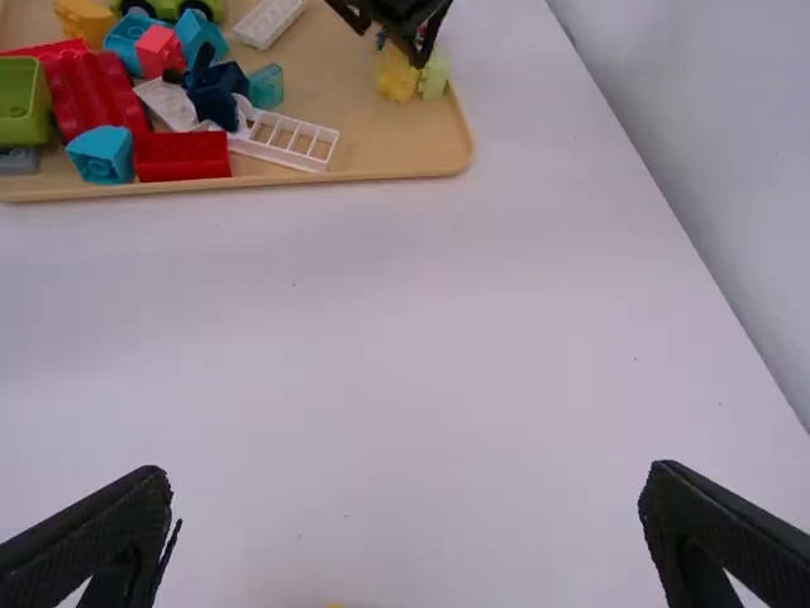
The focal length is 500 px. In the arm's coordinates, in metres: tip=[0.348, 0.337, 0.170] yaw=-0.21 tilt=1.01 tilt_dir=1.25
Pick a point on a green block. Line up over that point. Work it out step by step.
Green block: pixel (23, 88)
Spot straight below the gripper: (343, 568)
Error right in the image: about -0.250 m
Error up in the image: about 0.298 m
Image right, in the arm's axes = (cos(yaw), sin(yaw)) = (cos(-0.21), sin(-0.21)) = (0.978, -0.208)
Image up, in the arm's axes = (-sin(yaw), cos(yaw)) = (0.208, 0.978)
Move = error right * image right + error up * image up = -0.250 * (0.978, -0.208) + 0.298 * (0.208, 0.978) = (-0.183, 0.343) m
Goal = tip + move = (0.348, 0.337) + (-0.183, 0.343) = (0.165, 0.680) m
Length of the move = sqrt((-0.183)^2 + 0.343^2) = 0.389 m
Lined up already (within 0.02 m)? 0.389 >= 0.02, so no
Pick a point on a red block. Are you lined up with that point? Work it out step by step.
Red block: pixel (167, 157)
Spot straight below the gripper: (343, 568)
Error right in the image: about -0.144 m
Error up in the image: about 0.257 m
Image right, in the arm's axes = (cos(yaw), sin(yaw)) = (cos(-0.21), sin(-0.21)) = (0.978, -0.208)
Image up, in the arm's axes = (-sin(yaw), cos(yaw)) = (0.208, 0.978)
Move = error right * image right + error up * image up = -0.144 * (0.978, -0.208) + 0.257 * (0.208, 0.978) = (-0.087, 0.281) m
Goal = tip + move = (0.348, 0.337) + (-0.087, 0.281) = (0.261, 0.618) m
Length of the move = sqrt((-0.087)^2 + 0.281^2) = 0.294 m
Lined up (within 0.02 m)? 0.294 >= 0.02, so no
